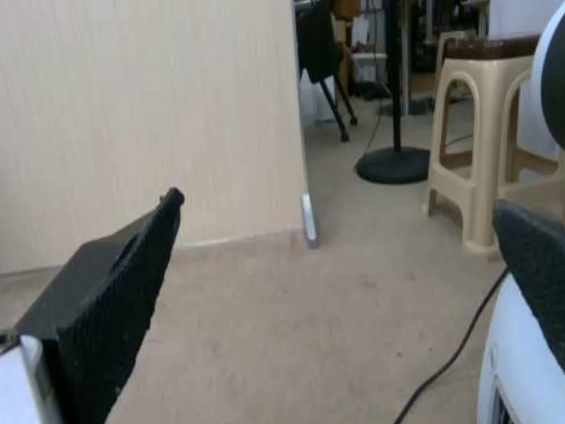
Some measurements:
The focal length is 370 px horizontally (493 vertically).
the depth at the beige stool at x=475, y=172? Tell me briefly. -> 1.07 meters.
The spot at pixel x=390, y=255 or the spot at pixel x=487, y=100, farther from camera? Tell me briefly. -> The spot at pixel x=390, y=255 sits farther back.
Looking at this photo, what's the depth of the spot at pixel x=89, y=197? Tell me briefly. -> I'd say 1.33 meters.
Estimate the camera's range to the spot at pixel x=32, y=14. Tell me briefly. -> I'd say 1.20 meters.
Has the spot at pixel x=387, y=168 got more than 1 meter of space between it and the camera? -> yes
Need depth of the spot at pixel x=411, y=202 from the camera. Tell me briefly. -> Roughly 1.47 meters from the viewpoint.
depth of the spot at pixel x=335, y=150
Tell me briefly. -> Maybe 2.24 meters.
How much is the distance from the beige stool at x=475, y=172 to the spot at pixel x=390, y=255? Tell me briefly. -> 0.32 meters
